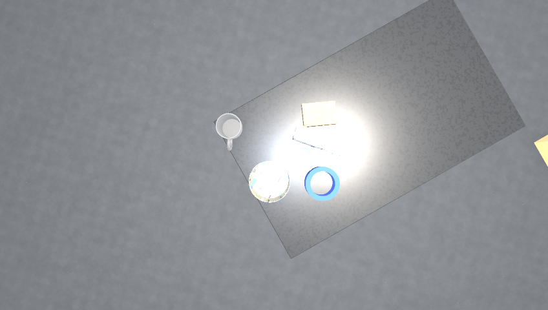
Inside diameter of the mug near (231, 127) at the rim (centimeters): 7.1 centimeters
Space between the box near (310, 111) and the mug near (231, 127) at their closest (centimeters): 19.2 centimeters
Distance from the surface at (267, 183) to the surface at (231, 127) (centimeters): 21.1 centimeters
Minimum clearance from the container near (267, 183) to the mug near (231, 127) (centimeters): 9.2 centimeters
